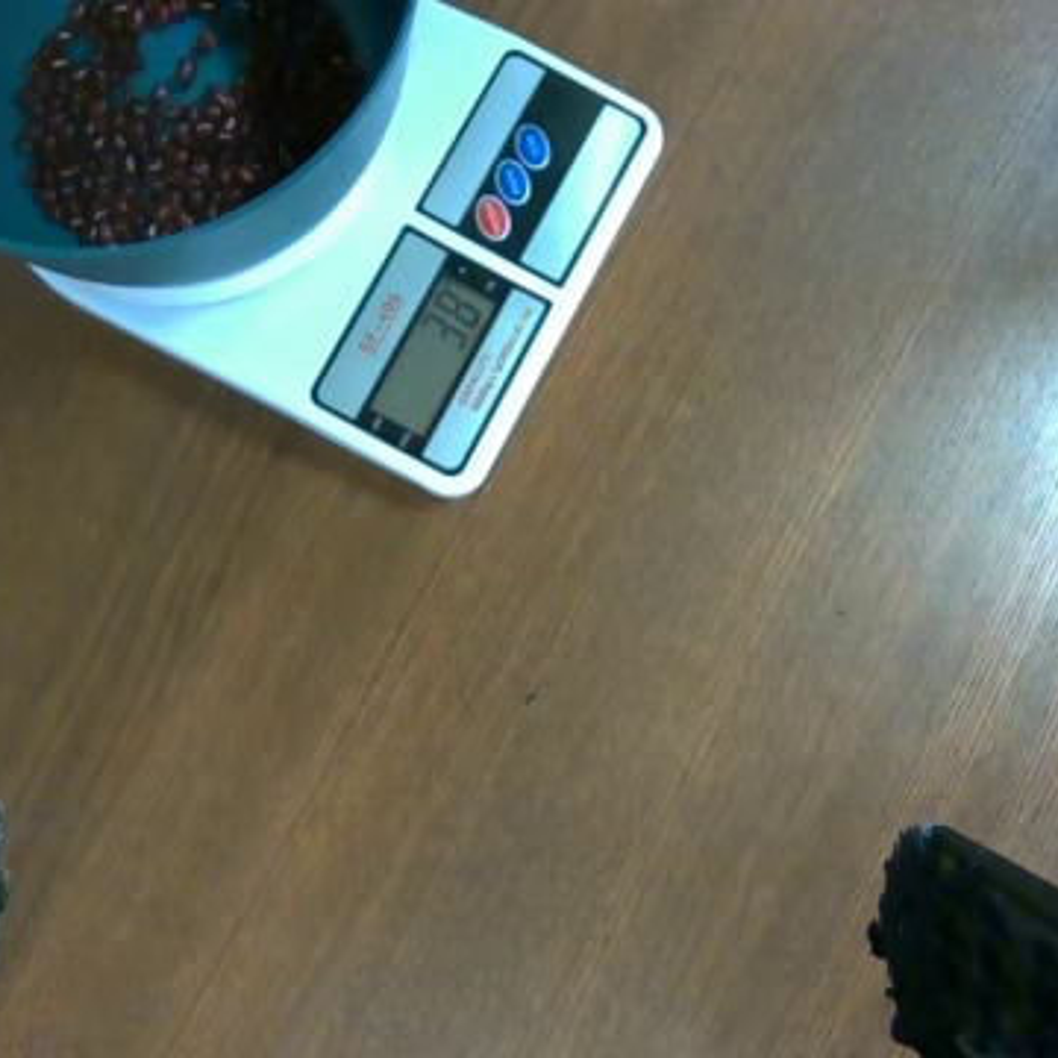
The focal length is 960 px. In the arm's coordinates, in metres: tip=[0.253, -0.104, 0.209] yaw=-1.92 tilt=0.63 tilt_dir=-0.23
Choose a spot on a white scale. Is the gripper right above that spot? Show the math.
White scale: pixel (386, 333)
Spot straight below the gripper: (513, 750)
Error right in the image ~ -0.041 m
Error up in the image ~ 0.135 m
Image right, in the arm's axes = (cos(yaw), sin(yaw)) = (cos(-1.92), sin(-1.92)) = (-0.342, -0.940)
Image up, in the arm's axes = (-sin(yaw), cos(yaw)) = (0.940, -0.342)
Move = error right * image right + error up * image up = -0.041 * (-0.342, -0.940) + 0.135 * (0.940, -0.342) = (0.141, -0.008) m
New position = tip + move = (0.253, -0.104) + (0.141, -0.008) = (0.394, -0.112) m
Length of the move = sqrt(0.141**2 + (-0.008)**2) = 0.141 m
Lined up (within 0.02 m)? 0.141 >= 0.02, so no
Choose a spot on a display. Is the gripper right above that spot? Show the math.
Display: pixel (451, 324)
Spot straight below the gripper: (513, 750)
Error right in the image ~ -0.020 m
Error up in the image ~ 0.139 m
Image right, in the arm's axes = (cos(yaw), sin(yaw)) = (cos(-1.92), sin(-1.92)) = (-0.342, -0.940)
Image up, in the arm's axes = (-sin(yaw), cos(yaw)) = (0.940, -0.342)
Move = error right * image right + error up * image up = -0.020 * (-0.342, -0.940) + 0.139 * (0.940, -0.342) = (0.138, -0.029) m
New position = tip + move = (0.253, -0.104) + (0.138, -0.029) = (0.391, -0.133) m
Length of the move = sqrt(0.138**2 + (-0.029)**2) = 0.141 m
Lined up (within 0.02 m)? 0.141 >= 0.02, so no
